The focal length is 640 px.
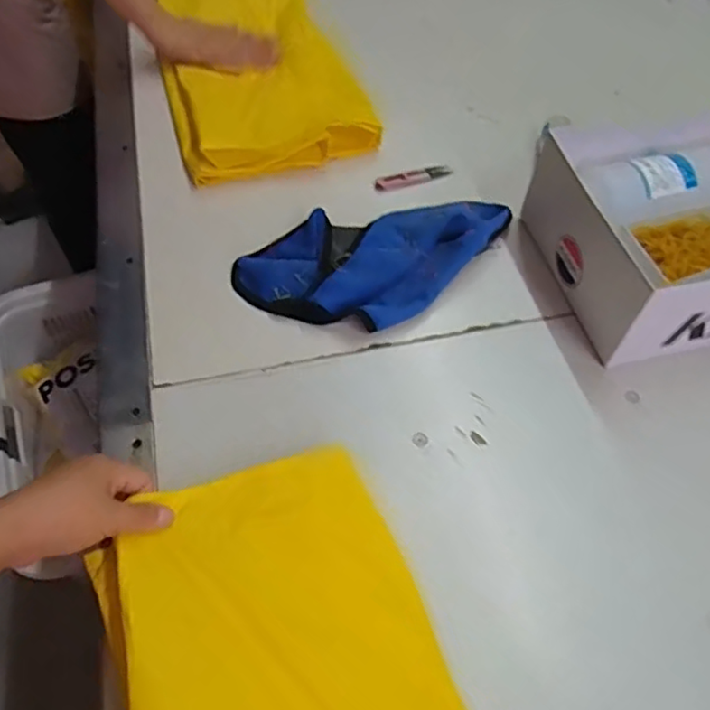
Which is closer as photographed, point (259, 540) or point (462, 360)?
point (259, 540)

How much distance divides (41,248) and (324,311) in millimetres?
1632

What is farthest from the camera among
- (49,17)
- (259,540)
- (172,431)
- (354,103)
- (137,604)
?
(49,17)

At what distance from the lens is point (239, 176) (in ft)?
2.577

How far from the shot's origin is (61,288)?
1.299 meters

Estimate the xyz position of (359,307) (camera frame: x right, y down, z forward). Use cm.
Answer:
(0.4, -4.9, 66.5)

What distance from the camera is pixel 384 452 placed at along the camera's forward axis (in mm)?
594

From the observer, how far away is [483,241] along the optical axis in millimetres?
704

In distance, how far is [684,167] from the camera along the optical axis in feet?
2.318

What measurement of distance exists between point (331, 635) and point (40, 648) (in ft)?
3.591

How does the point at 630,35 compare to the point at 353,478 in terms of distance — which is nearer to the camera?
the point at 353,478

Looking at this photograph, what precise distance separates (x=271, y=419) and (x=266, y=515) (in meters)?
0.126

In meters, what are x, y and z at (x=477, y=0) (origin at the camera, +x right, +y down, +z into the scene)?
(0.245, -0.709, 1.276)

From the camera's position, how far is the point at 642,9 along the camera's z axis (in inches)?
49.82

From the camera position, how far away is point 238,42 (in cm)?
98.1

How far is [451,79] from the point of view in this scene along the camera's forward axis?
134.9 centimetres

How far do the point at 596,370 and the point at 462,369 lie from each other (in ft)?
0.452

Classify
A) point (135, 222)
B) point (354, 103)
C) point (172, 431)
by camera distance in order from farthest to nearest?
point (354, 103), point (135, 222), point (172, 431)

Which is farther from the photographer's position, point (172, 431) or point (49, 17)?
point (49, 17)

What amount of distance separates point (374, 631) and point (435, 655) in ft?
0.152

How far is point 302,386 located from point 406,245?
0.203m

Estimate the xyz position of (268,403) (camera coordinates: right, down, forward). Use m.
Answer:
(-0.084, 0.047, 0.622)

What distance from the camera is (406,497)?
0.585 meters
